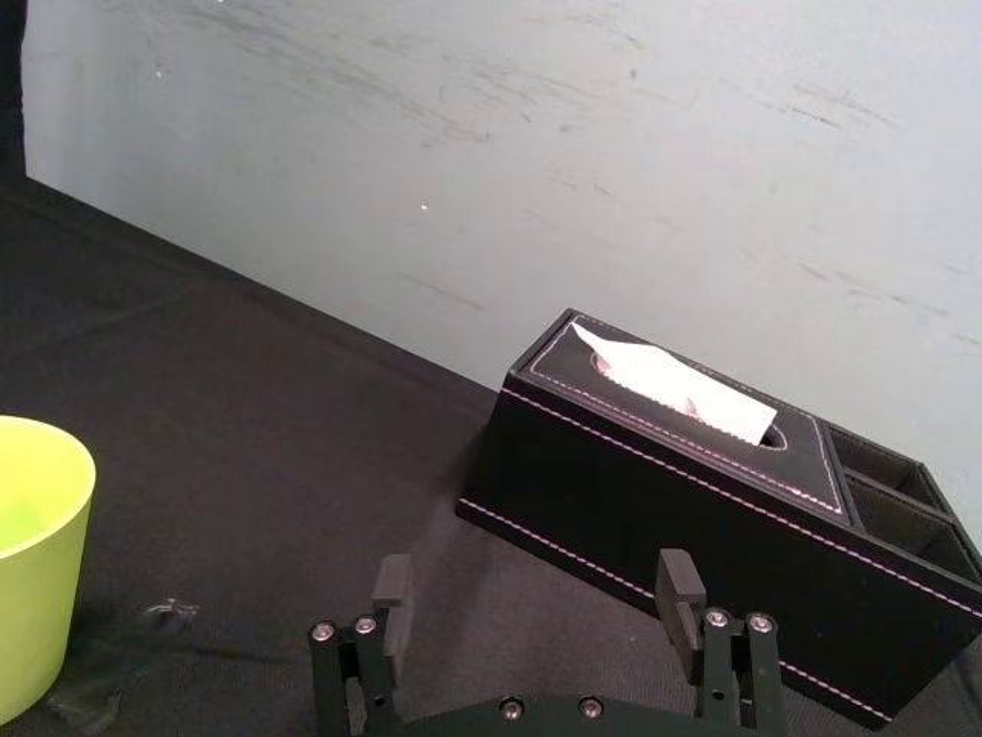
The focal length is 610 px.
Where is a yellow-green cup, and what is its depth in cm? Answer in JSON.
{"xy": [31, 555], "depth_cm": 15.5}
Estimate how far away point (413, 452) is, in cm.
37.6
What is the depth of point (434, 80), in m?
0.66
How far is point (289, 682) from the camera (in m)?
0.23
